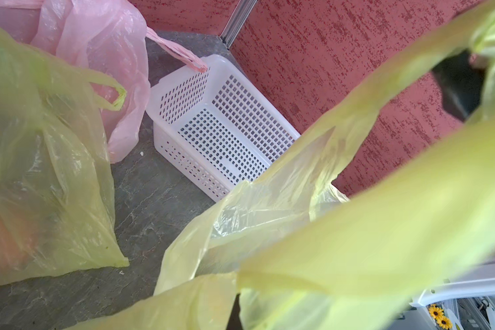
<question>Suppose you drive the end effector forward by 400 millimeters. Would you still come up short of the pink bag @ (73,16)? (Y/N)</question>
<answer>N</answer>
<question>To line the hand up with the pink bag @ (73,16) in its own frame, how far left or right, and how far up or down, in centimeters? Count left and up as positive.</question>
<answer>(18.4, 12.1)</answer>
